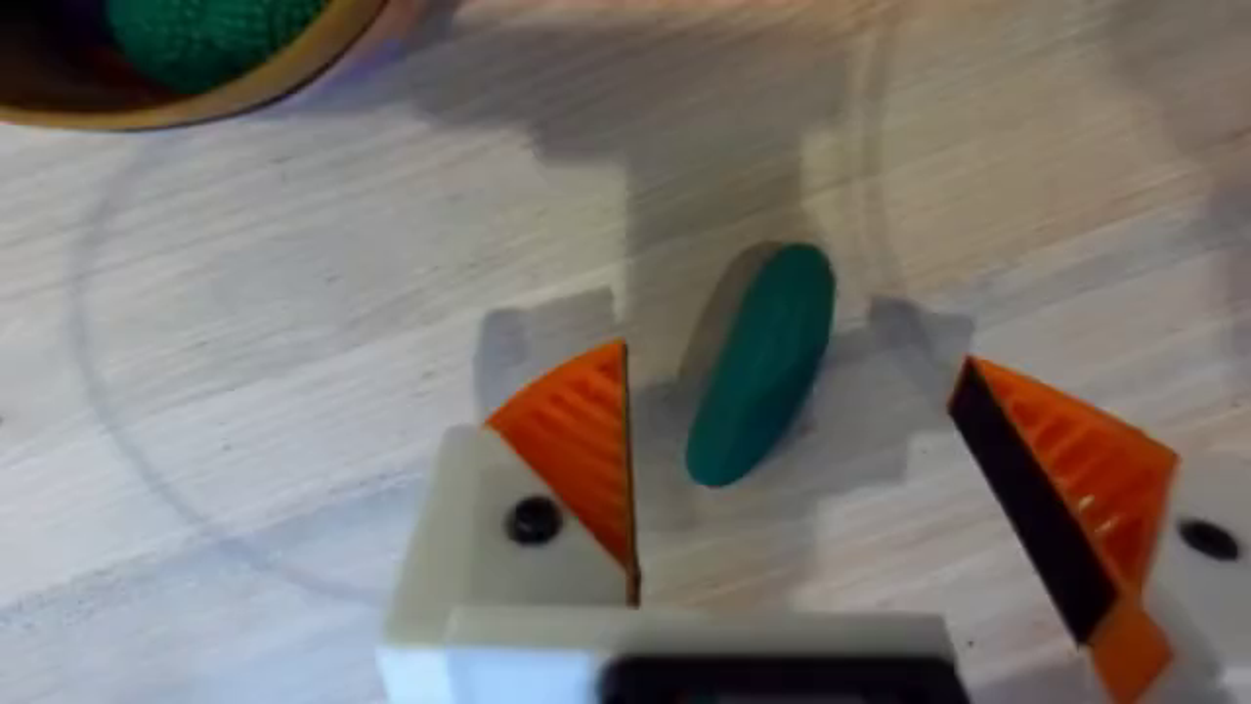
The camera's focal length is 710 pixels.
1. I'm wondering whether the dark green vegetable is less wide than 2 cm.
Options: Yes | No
No
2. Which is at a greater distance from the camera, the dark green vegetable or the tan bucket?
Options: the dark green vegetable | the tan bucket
the dark green vegetable
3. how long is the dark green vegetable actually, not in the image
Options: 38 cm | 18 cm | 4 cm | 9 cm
9 cm
